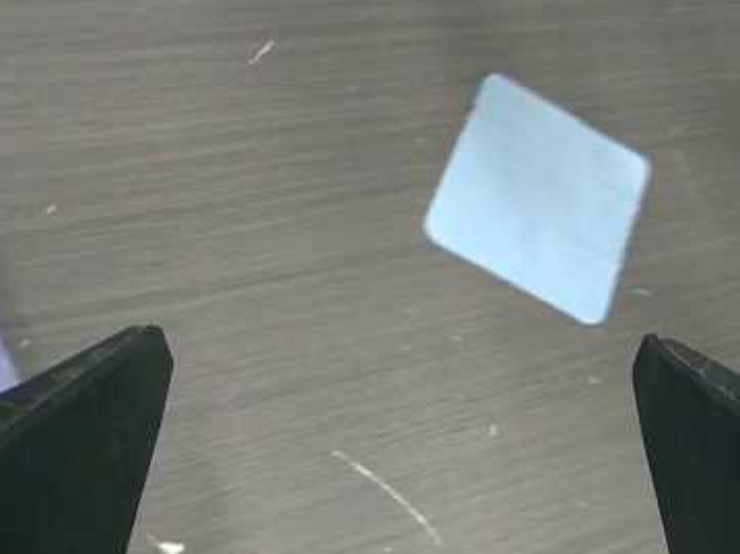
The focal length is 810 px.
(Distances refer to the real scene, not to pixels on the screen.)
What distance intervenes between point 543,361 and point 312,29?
0.257 m

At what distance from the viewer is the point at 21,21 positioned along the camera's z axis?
1.512 ft

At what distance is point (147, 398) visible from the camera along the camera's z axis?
0.141 m

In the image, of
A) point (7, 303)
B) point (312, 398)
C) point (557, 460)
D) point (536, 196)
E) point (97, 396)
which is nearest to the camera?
point (97, 396)

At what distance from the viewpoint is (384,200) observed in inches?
19.65

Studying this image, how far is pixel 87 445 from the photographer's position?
11.6 cm

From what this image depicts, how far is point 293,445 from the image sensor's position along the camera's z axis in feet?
1.450

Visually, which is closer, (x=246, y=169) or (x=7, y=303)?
(x=7, y=303)

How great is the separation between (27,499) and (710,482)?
0.293 feet

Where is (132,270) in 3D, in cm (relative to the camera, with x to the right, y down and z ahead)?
(-12.7, -0.4, 44.2)

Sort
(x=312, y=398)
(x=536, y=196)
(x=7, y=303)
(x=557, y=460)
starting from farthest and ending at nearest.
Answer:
1. (x=536, y=196)
2. (x=557, y=460)
3. (x=312, y=398)
4. (x=7, y=303)

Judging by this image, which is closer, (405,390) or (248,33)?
(405,390)

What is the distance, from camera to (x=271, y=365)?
0.450 meters

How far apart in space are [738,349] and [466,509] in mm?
236

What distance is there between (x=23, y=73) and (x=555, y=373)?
1.172 feet

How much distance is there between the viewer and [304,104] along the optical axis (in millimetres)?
501

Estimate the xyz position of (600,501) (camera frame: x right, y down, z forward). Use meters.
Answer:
(0.141, 0.136, 0.488)

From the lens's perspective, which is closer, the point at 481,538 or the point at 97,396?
the point at 97,396

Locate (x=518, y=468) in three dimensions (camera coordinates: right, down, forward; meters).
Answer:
(0.088, 0.113, 0.478)

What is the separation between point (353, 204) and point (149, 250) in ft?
0.402

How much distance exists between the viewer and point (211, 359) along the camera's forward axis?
1.450 feet

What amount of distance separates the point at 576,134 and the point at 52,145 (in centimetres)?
33.8

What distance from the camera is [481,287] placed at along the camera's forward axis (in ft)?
1.651
